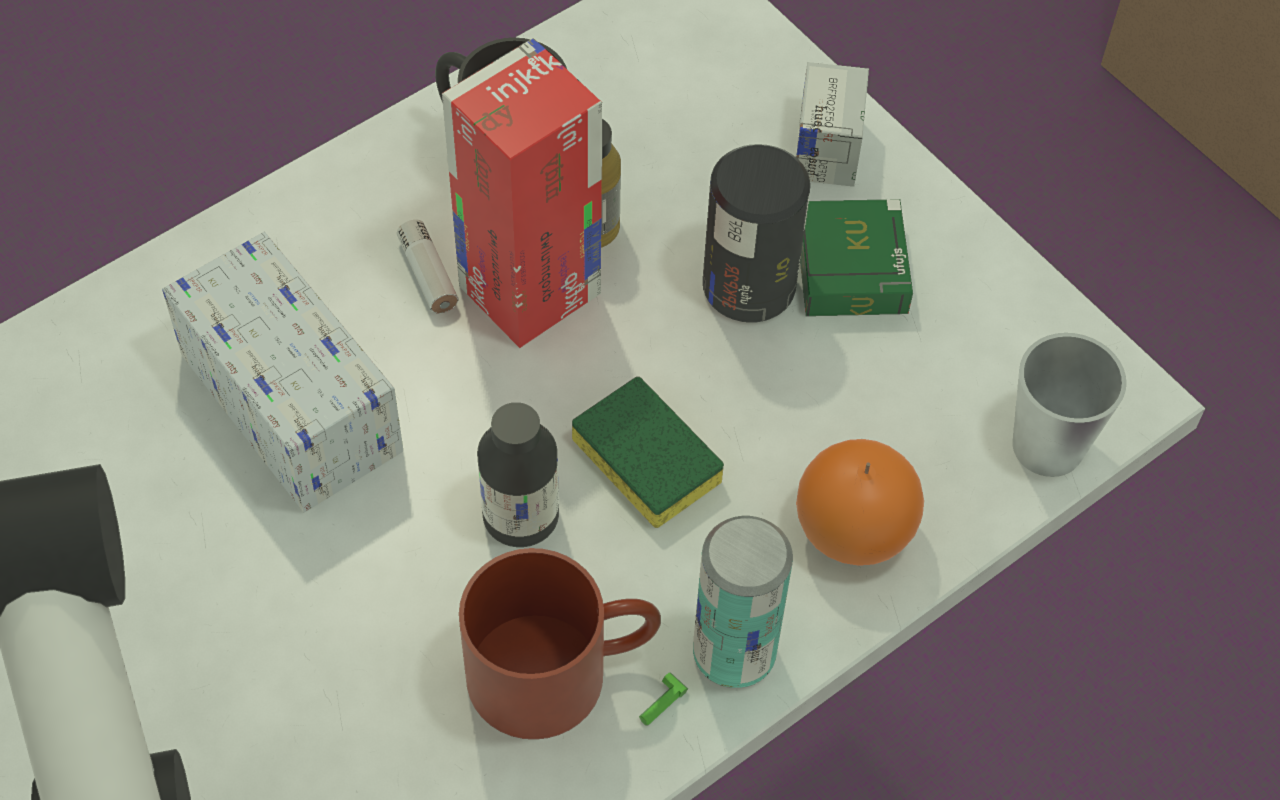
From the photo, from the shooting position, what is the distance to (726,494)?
4.565ft

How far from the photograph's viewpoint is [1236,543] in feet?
7.96

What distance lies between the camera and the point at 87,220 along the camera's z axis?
264.1 cm

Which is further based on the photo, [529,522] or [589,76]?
[589,76]

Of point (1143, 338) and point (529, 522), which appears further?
point (1143, 338)

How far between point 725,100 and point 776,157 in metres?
0.20

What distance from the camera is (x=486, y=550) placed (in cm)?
136.5

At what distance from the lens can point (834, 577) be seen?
136.0cm

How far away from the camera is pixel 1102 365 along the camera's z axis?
1365 mm

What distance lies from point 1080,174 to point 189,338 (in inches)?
63.19

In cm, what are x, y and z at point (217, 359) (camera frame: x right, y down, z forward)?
(-27.1, -2.6, 134.6)

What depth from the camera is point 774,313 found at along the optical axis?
1.46 m

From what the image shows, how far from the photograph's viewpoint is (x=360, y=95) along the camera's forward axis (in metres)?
2.76

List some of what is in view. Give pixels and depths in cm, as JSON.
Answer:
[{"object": "can", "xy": [741, 600], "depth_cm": 121.1}, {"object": "mug", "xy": [540, 634], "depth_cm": 132.9}]

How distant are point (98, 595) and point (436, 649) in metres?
0.35

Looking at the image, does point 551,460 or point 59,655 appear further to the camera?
point 551,460

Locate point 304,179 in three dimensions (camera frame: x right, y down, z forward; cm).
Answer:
(-24.4, -16.0, 152.5)

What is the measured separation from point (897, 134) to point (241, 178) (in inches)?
52.20
